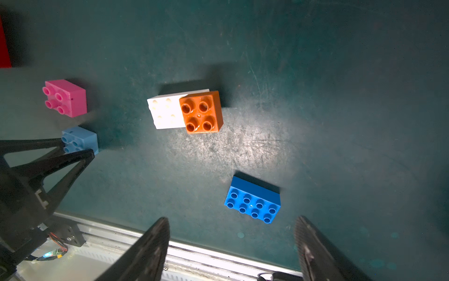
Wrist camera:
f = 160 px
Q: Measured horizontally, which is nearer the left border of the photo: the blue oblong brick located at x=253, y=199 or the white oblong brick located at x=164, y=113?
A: the white oblong brick
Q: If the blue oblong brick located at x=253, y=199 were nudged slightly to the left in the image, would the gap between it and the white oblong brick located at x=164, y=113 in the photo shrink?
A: yes
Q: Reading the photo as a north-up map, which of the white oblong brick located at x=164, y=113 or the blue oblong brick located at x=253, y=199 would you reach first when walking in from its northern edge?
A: the white oblong brick
